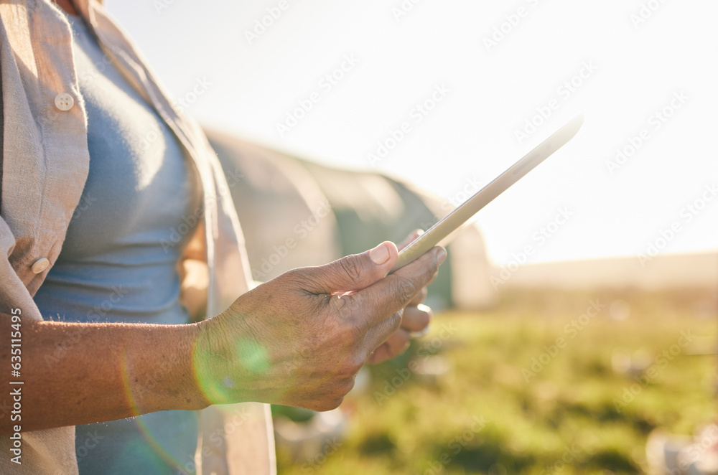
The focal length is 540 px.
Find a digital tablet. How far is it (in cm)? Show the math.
Location: (486, 194)
Edge pixels: (390, 273), (582, 119)
Apparent size = sqrt((582 - 390)^2 + (273 - 119)^2) = 246 px
Real size: about 16.0 cm
Distance from the camera = focal length * real size / apparent size = 540 * 16.0 / 246 = 35.1 cm
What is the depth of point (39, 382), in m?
0.270
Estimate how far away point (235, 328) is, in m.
0.301
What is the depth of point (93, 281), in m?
0.366
